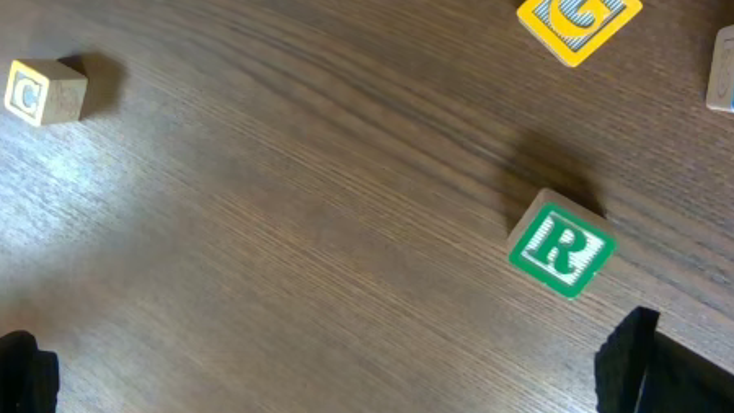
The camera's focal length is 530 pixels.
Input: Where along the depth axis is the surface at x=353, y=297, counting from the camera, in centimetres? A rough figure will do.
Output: 28 cm
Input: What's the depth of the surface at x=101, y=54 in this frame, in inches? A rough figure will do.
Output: 11 in
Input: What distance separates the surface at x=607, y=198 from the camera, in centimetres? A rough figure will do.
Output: 24 cm
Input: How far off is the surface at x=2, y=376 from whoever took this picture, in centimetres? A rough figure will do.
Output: 7 cm
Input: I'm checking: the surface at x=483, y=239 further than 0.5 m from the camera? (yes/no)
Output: No
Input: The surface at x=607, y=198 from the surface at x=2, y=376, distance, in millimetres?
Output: 230 mm
